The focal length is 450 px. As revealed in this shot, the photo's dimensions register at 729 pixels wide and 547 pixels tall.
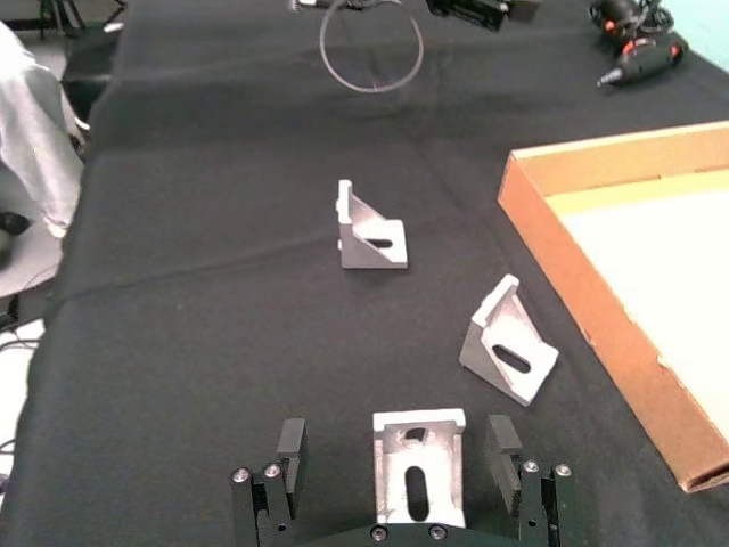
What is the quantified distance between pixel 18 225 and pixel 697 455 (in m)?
1.57

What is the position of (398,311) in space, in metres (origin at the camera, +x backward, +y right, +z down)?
(-0.252, 0.019, 0.021)

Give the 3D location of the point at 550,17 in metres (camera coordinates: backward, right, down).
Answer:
(-0.522, 0.220, -0.302)

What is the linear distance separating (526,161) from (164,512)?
0.28 metres

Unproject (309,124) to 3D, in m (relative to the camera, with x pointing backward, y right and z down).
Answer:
(-0.370, -0.045, -0.124)

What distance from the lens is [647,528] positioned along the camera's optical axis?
18.4cm

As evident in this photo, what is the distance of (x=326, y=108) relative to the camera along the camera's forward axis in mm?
385

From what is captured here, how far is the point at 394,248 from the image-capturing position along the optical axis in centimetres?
27.4

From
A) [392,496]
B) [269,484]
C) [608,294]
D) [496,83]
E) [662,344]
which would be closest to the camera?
[269,484]

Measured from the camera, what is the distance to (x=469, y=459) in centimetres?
20.1

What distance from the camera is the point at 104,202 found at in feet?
1.00

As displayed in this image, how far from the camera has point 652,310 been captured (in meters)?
0.26

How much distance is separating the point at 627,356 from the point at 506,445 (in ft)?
0.35

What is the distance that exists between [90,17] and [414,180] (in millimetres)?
2598

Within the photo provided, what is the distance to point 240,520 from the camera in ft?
0.39

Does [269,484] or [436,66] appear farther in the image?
[436,66]

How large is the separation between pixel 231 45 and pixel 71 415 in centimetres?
39.3

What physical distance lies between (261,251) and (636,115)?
34.7cm

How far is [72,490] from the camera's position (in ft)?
0.62

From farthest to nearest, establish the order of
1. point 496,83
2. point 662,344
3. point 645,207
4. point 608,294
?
point 496,83 > point 645,207 > point 662,344 > point 608,294

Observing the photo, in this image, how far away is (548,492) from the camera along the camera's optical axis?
0.421 ft

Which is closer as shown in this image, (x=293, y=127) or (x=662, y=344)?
(x=662, y=344)
